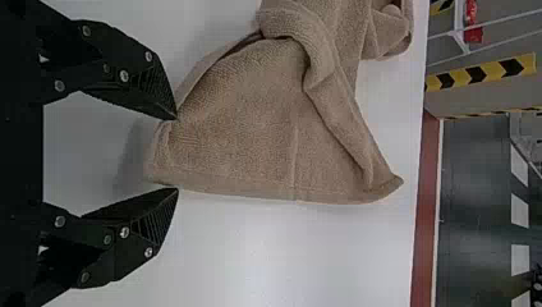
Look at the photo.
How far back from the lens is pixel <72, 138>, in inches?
Approximately 7 in.

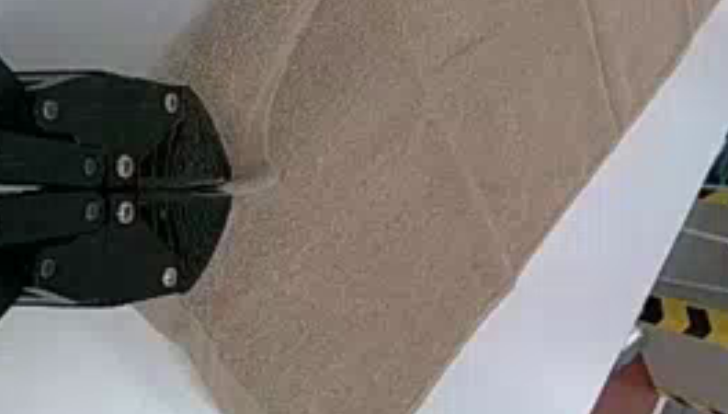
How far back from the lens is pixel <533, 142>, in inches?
Approximately 17 in.

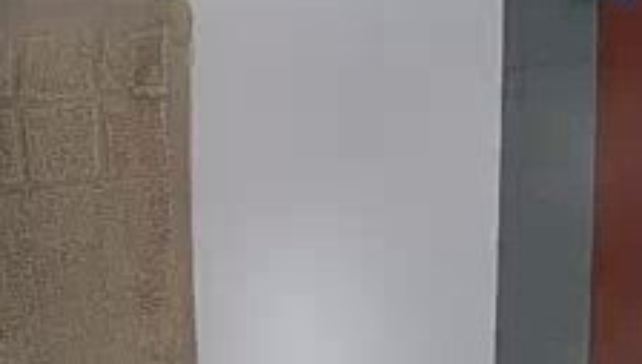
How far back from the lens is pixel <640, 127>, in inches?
Approximately 88 in.

